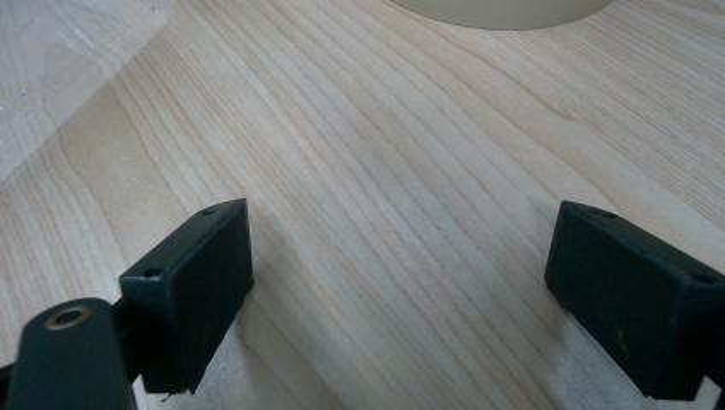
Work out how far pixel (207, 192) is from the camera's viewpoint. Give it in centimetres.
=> 11.3 centimetres
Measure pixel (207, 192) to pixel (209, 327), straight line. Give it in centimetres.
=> 5.1 centimetres
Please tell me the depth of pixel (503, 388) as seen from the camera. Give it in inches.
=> 3.5 inches
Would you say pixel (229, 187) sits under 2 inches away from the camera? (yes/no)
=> No
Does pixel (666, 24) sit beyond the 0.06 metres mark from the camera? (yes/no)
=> Yes
